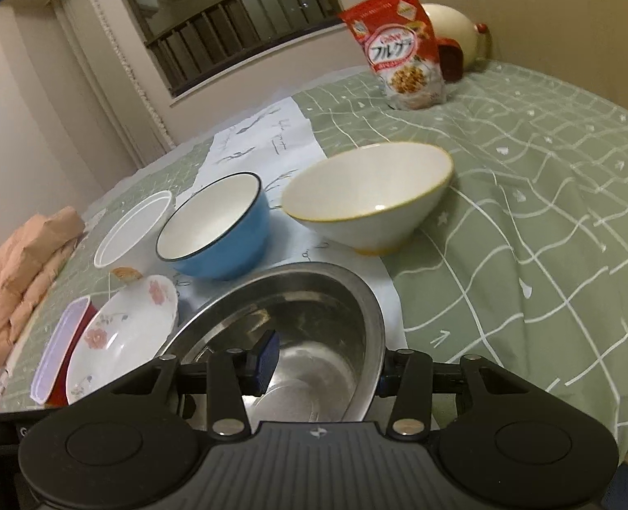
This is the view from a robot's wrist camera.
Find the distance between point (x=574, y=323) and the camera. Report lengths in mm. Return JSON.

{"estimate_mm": 133}

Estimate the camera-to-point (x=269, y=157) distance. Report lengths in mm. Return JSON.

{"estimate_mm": 536}

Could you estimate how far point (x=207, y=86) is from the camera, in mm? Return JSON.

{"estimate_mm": 1919}

